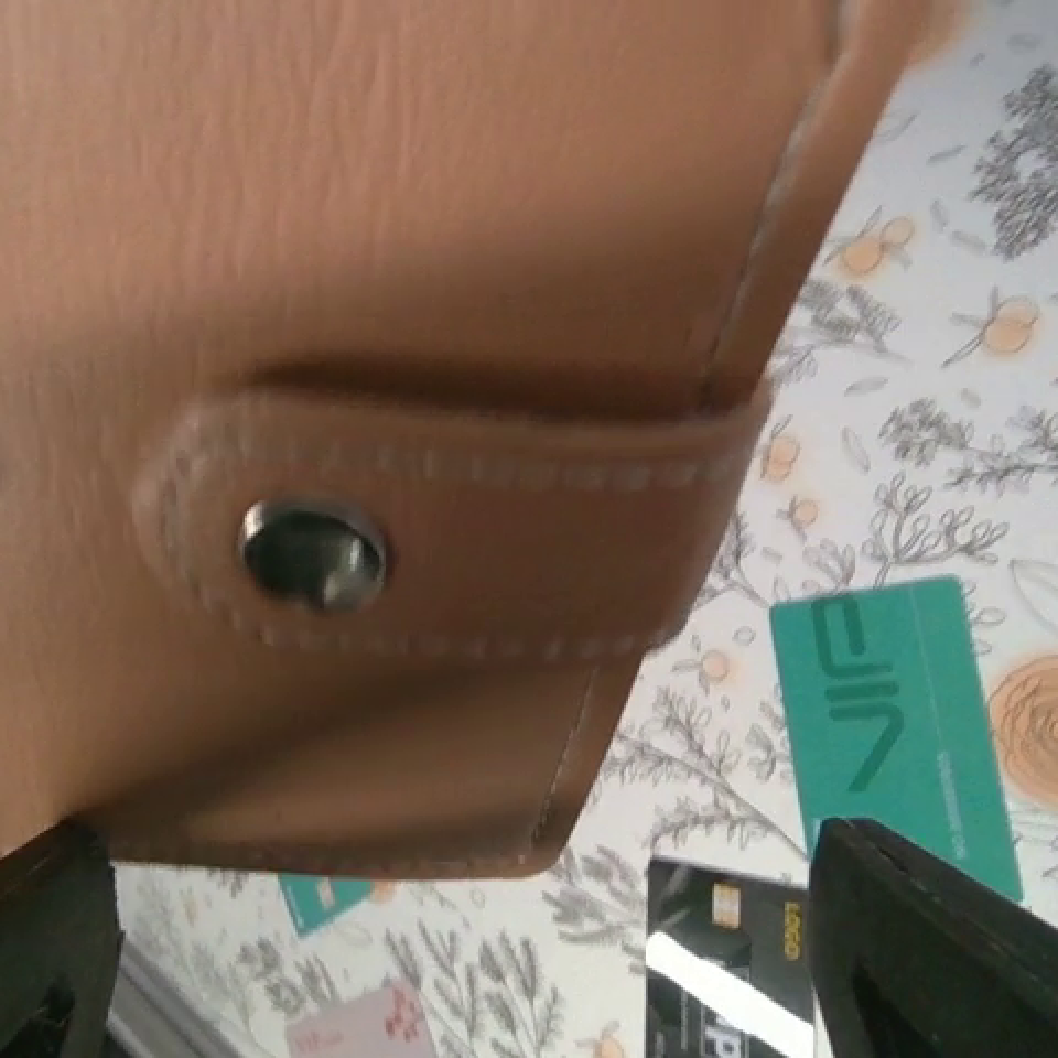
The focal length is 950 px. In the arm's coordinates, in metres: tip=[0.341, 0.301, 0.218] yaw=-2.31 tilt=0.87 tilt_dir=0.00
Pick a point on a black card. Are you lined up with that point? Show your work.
Black card: pixel (726, 948)
Where the gripper would land if lowered vertically: (472, 873)
Offset right in the image ≈ -0.072 m (measured parallel to the ground, though from here the point appears right of the landing spot)
Offset up in the image ≈ -0.062 m
Image right, in the arm's axes = (cos(yaw), sin(yaw)) = (cos(-2.31), sin(-2.31)) = (-0.674, -0.739)
Image up, in the arm's axes = (-sin(yaw), cos(yaw)) = (0.739, -0.674)
Move = offset right · image right + offset up · image up = -0.072 · (-0.674, -0.739) + (-0.062) · (0.739, -0.674) = (0.003, 0.095) m
Goal = tip + move = (0.341, 0.301) + (0.003, 0.095) = (0.344, 0.396) m
Distance to move = √(0.003² + 0.095²) = 0.095 m
Lined up (within 0.02 m)? 0.095 ≥ 0.02, so no
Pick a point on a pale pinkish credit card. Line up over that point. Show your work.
Pale pinkish credit card: pixel (369, 1015)
Where the gripper would land if lowered vertically: (472, 873)
Offset right in the image ≈ -0.230 m
Offset up in the image ≈ -0.113 m
Image right, in the arm's axes = (cos(yaw), sin(yaw)) = (cos(-2.31), sin(-2.31)) = (-0.674, -0.739)
Image up, in the arm's axes = (-sin(yaw), cos(yaw)) = (0.739, -0.674)
Move = offset right · image right + offset up · image up = -0.230 · (-0.674, -0.739) + (-0.113) · (0.739, -0.674) = (0.072, 0.246) m
Goal = tip + move = (0.341, 0.301) + (0.072, 0.246) = (0.413, 0.547) m
Distance to move = √(0.072² + 0.246²) = 0.256 m
Lined up already (within 0.02 m)? 0.256 ≥ 0.02, so no
